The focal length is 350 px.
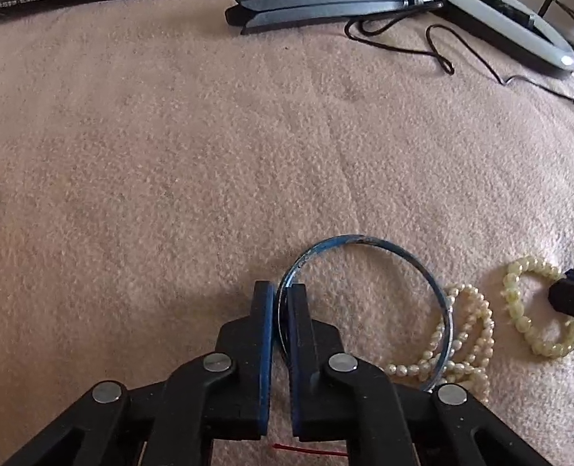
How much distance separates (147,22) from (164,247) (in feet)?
0.56

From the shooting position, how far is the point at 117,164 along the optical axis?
0.14 m

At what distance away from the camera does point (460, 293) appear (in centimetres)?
14.1

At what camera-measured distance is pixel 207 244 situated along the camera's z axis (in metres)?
0.13

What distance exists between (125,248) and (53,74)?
0.431 ft

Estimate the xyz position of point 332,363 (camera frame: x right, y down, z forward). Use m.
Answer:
(0.011, 0.032, 0.083)

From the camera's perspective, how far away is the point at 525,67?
279mm

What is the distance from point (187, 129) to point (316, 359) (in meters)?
0.12

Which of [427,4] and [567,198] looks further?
[427,4]

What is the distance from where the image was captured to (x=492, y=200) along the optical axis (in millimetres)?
172

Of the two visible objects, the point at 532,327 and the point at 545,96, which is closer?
the point at 532,327

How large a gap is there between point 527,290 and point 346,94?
0.15 m

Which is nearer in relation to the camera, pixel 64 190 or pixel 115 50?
pixel 64 190

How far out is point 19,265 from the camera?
112 millimetres

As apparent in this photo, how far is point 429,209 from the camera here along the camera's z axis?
16.1 centimetres

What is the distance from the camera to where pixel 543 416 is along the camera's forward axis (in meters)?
0.12

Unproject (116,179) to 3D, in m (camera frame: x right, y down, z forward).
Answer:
(-0.073, -0.022, 0.138)
